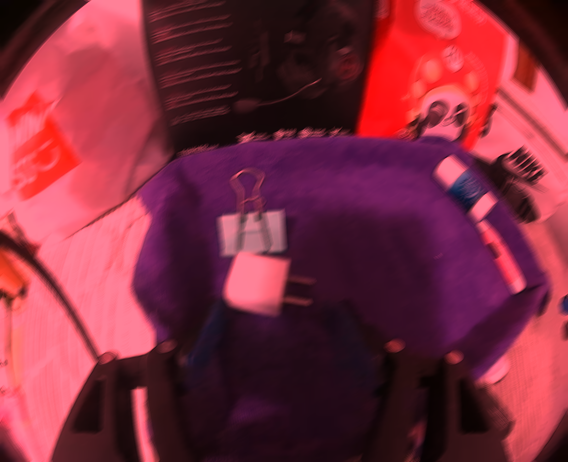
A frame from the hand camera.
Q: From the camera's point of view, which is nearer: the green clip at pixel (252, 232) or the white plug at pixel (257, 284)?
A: white plug
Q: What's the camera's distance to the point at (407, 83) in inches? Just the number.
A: 5.9
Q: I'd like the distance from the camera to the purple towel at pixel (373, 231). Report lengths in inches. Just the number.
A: 6.1
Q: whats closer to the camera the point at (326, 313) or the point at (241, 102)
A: point at (326, 313)
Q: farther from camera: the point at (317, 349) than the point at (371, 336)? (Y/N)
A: Y
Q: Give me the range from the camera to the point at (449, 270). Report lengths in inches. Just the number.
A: 5.3
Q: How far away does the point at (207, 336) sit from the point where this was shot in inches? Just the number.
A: 3.3
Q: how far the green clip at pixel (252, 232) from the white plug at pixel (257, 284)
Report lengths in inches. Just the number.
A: 1.7
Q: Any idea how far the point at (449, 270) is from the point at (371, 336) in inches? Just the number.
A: 4.6
